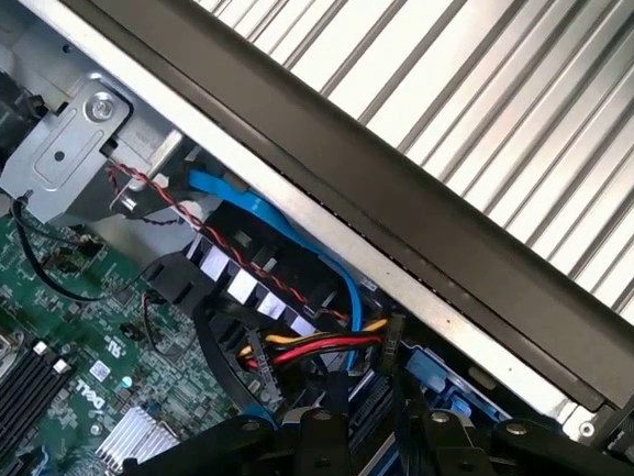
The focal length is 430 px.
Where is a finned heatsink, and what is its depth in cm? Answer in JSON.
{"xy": [136, 439], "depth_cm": 30.9}
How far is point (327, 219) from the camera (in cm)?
16.8
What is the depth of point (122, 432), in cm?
31.0
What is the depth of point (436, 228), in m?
0.163
